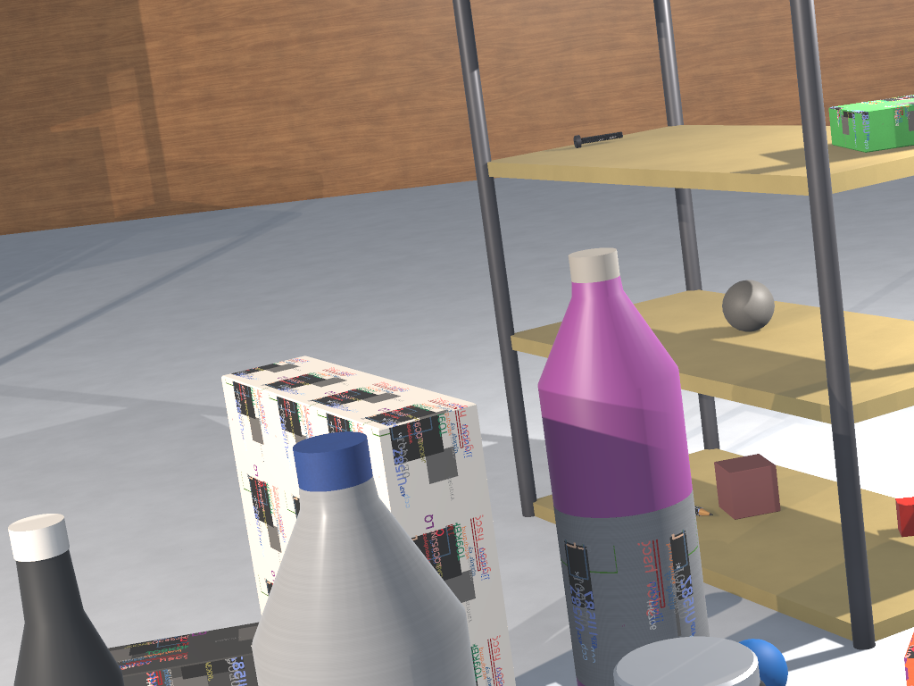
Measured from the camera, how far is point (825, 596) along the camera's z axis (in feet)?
4.179

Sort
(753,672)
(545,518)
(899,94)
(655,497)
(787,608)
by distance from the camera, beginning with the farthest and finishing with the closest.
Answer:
1. (899,94)
2. (545,518)
3. (787,608)
4. (655,497)
5. (753,672)

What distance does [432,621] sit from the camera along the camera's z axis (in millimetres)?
686

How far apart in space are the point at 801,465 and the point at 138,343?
1418 mm

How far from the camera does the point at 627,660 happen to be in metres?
0.967

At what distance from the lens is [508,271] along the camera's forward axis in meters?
2.970

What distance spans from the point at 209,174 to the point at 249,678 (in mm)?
3529

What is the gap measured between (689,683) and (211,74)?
3.772m

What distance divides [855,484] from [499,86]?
10.773ft

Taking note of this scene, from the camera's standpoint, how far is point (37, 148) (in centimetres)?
465.6

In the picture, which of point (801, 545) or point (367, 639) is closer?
point (367, 639)

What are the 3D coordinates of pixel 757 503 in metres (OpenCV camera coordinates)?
(0.253, 0.135, 1.473)

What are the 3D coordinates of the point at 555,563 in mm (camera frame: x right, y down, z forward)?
(83, 185, 1467)

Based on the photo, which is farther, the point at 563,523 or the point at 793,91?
the point at 793,91

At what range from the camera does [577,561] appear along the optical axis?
108.2 cm

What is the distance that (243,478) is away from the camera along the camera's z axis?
3.203 feet

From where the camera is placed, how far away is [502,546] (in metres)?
1.531
